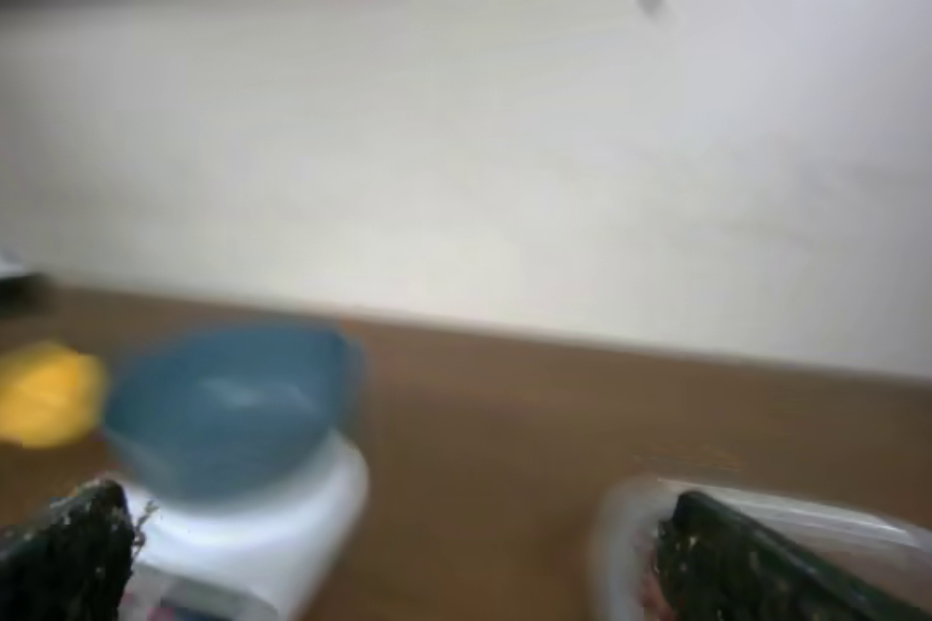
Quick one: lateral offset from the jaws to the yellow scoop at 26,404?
It's 24.4 cm to the left.
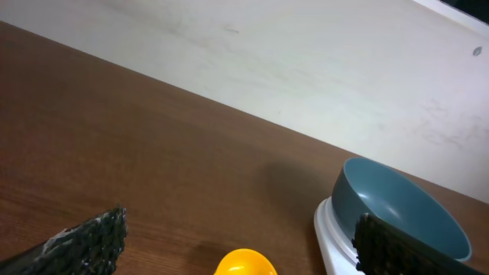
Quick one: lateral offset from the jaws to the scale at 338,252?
It's 12.0 cm to the right.
